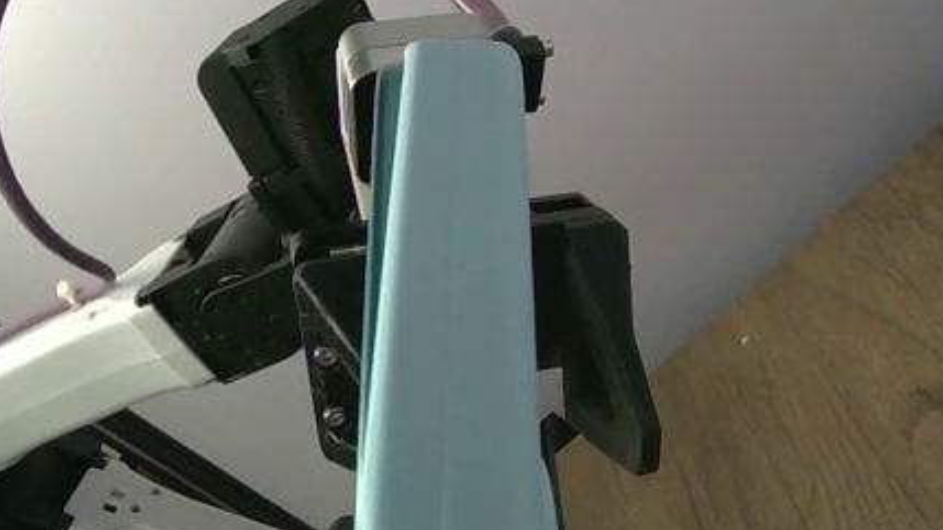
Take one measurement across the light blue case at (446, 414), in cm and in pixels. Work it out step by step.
Physical span: about 1.3 cm
Edge pixels: (361, 414), (535, 414)
Span in the image = 535 - 361 = 174 px
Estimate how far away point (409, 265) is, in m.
0.070
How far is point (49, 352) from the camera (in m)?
0.408
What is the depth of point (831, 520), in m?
0.486
